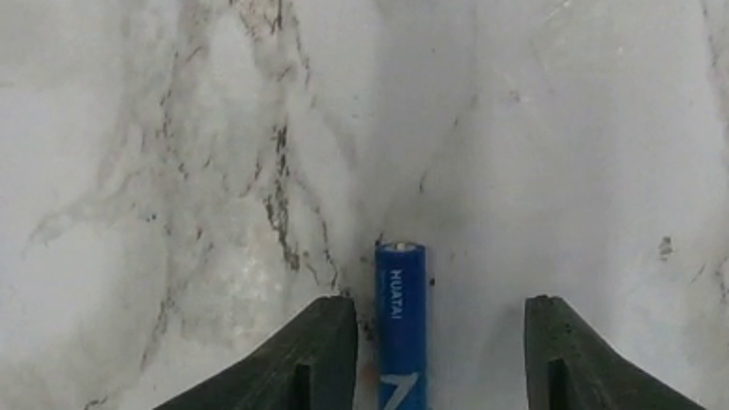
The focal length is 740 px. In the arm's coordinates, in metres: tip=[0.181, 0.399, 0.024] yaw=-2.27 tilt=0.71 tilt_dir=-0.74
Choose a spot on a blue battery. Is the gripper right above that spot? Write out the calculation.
Blue battery: at (400, 263)
Where the gripper would land: (440, 299)
Offset right in the picture: about -0.008 m
Offset up in the picture: about 0.009 m
Picture right, in the arm's axes = (cos(yaw), sin(yaw)) = (cos(-2.27), sin(-2.27)) = (-0.644, -0.765)
Picture up, in the arm's axes = (-sin(yaw), cos(yaw)) = (0.765, -0.644)
Move = offset right * picture right + offset up * picture up = -0.008 * (-0.644, -0.765) + 0.009 * (0.765, -0.644) = (0.012, 0.000) m
New position = tip + move = (0.181, 0.399) + (0.012, 0.000) = (0.193, 0.399) m
Distance to move = sqrt(0.012^2 + 0.000^2) = 0.012 m
Lined up (within 0.02 m)? 0.012 < 0.02, so yes
